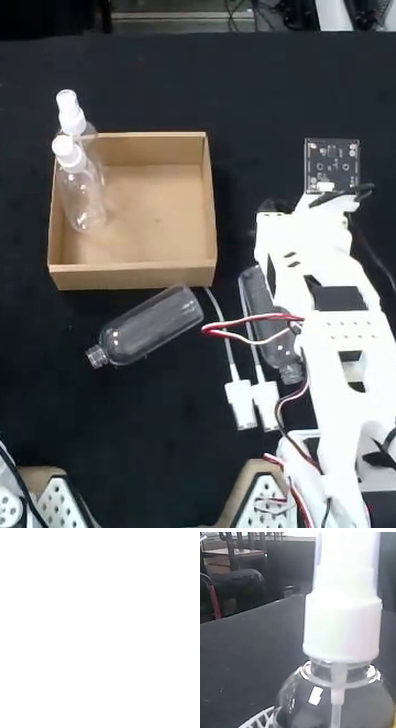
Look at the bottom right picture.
what is distance of the spot at x=272, y=691 to the camera
(A) 592 mm
(B) 148 mm
(C) 296 mm
-> (C) 296 mm
is the spot at x=253, y=630 more distant from the lens than the spot at x=203, y=586
(A) No
(B) Yes
-> (A) No
Can you tell how far the spot at x=338, y=603 is from the camera?
(A) 43 mm
(B) 86 mm
-> (B) 86 mm
If I'm looking through this camera, how far away is the spot at x=347, y=612?
(A) 86 mm
(B) 46 mm
-> (A) 86 mm
For this image, determine the depth of the spot at x=266, y=654.
(A) 372 mm
(B) 593 mm
(C) 945 mm
(D) 1507 mm
-> (A) 372 mm
What's the camera's distance to the spot at x=209, y=667?
(A) 349 mm
(B) 166 mm
-> (A) 349 mm
